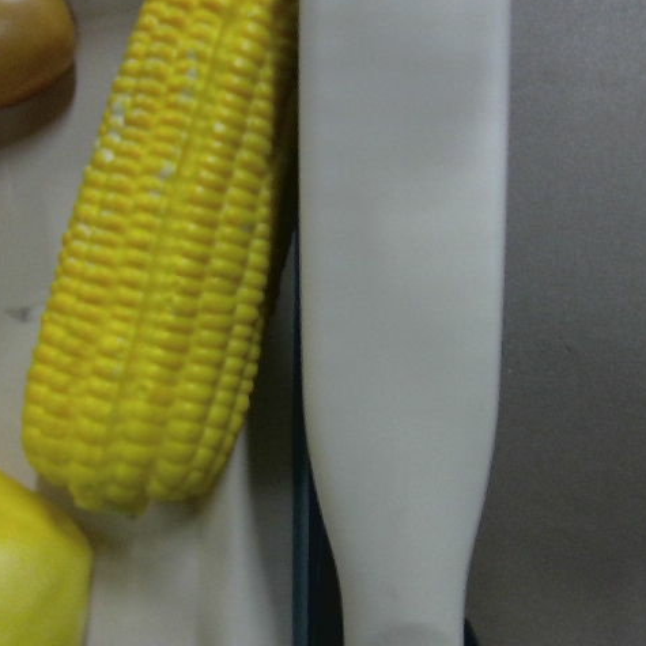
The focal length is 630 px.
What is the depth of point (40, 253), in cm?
20.0
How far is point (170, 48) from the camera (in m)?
0.143
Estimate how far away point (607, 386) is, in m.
0.198
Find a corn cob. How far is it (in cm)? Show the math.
Position in the image: (159, 294)
Endpoints: (70, 224), (274, 272)
Apparent span = sqrt((274 - 70)^2 + (272 - 224)^2) = 210 px
True span: about 4.9 cm
Depth = focal length * true span / apparent span = 630 * 4.9 / 210 = 14.7 cm
